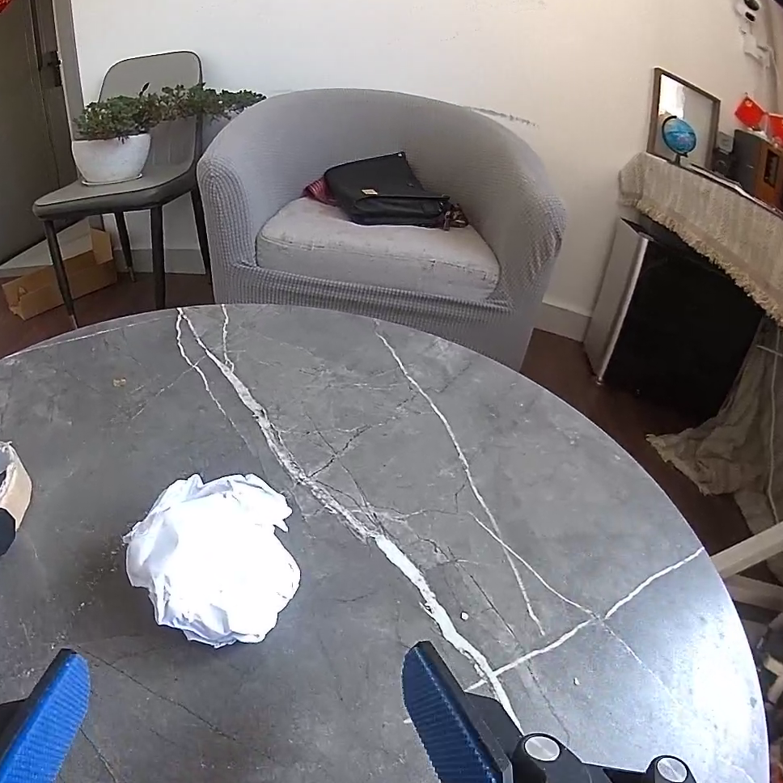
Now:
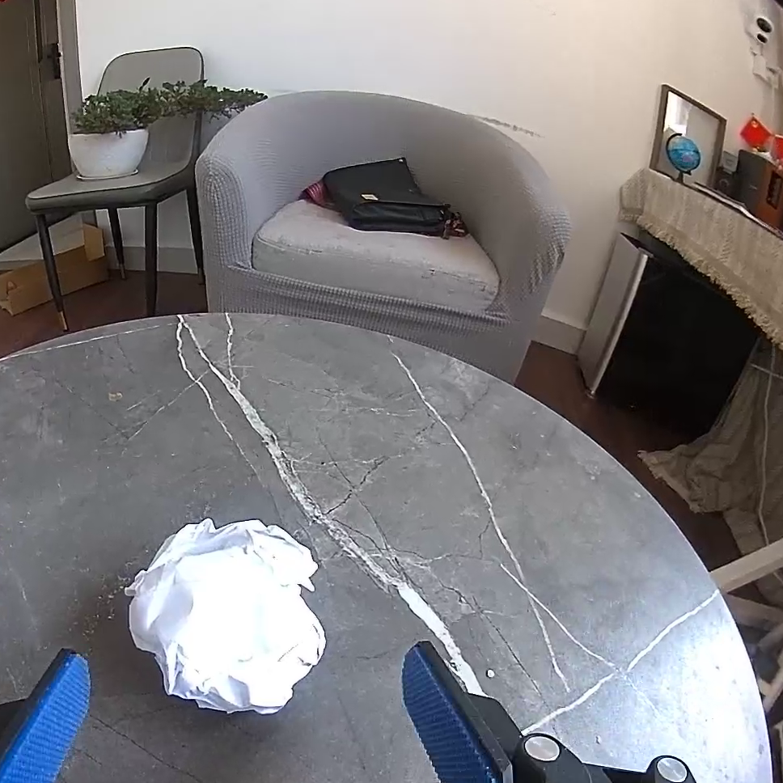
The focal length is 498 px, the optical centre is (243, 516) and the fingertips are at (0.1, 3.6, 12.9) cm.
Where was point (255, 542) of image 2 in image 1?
[234, 489]
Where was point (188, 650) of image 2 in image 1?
[174, 580]
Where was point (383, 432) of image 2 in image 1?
[364, 404]
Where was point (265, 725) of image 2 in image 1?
[249, 659]
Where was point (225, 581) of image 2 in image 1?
[207, 521]
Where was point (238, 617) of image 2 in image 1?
[219, 553]
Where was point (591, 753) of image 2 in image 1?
[569, 698]
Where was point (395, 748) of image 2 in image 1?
[370, 682]
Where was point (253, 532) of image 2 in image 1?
[234, 482]
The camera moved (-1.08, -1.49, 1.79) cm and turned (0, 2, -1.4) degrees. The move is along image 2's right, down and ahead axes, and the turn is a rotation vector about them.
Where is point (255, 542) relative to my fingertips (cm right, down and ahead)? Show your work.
Match in image 1: (234, 489)
Lens distortion: small
Without the rotation = (234, 489) rotated by (0, -2, 1.4) degrees = (217, 489)
Disparity in y = 489 - 542 = -53 px
Pixels from centre = 489 - 516 = -27 px
Depth = (focal length * move down - pixels from centre * move ahead) / disparity = (498 * (-1.49) - (-27) * 1.79) / (-53) = (-742.02 - (-48.33)) / (-53) = -693.69 / (-53) = 13.1 cm
Right of the camera = (x - centre x) * depth / focal length = (255 - 243) * 13.1 / 498 = 0.3 cm
Down from the camera = (y - centre y) * depth / focal length = (542 - 516) * 13.1 / 498 = 0.7 cm
Offset = (right, down, depth) - fingertips = (0.3, 0.7, 13.1) - (0.1, 3.6, 12.9) = (0.2, -2.9, 0.2) cm
Between the fingers? no
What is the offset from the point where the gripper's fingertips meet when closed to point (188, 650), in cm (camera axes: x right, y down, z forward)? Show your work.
Match in image 1: (174, 580)
Lens distortion: small
Without the rotation = (174, 580) rotated by (0, -2, 1.4) degrees = (155, 578)
Disparity in y = 578 - 650 = -72 px
Pixels from centre = 578 - 516 = 62 px
Depth = (focal length * move down - pixels from centre * move ahead) / disparity = (498 * (-1.49) - 62 * 1.79) / (-72) = (-742.02 - 110.98) / (-72) = -853 / (-72) = 11.8 cm
Right of the camera = (x - centre x) * depth / focal length = (188 - 243) * 11.8 / 498 = -1.3 cm
Down from the camera = (y - centre y) * depth / focal length = (650 - 516) * 11.8 / 498 = 3.2 cm
Offset = (right, down, depth) - fingertips = (-1.3, 3.2, 11.8) - (0.1, 3.6, 12.9) = (-1.4, -0.4, -1.1) cm
Between the fingers? yes
